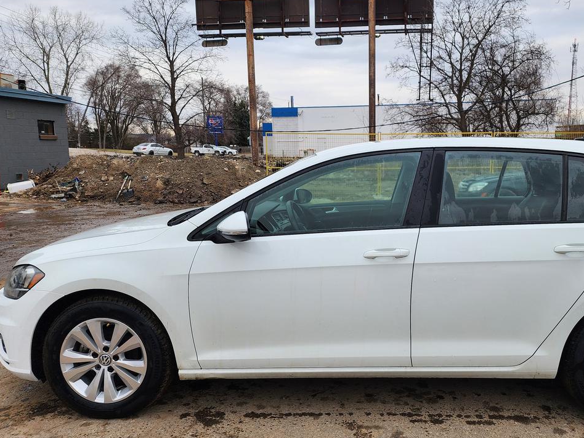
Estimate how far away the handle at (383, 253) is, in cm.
250.1
